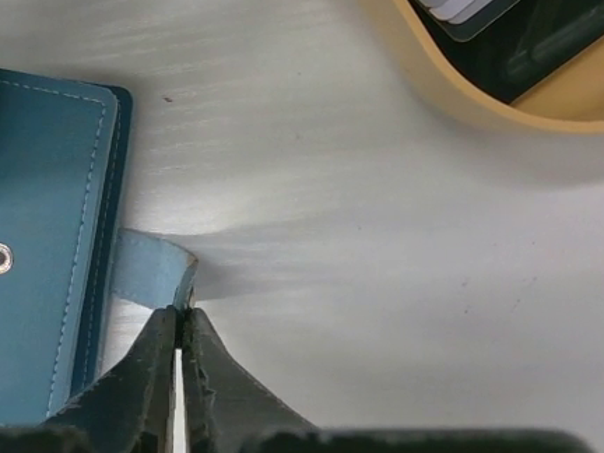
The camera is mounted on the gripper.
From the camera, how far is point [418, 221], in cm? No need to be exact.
about 18 centimetres

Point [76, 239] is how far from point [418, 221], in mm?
about 96 millimetres

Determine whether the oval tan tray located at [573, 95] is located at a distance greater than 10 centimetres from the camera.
yep

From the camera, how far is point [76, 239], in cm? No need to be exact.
about 16 centimetres

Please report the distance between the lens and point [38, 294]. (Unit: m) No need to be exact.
about 0.16 metres

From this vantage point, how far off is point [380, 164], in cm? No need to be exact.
about 18 centimetres

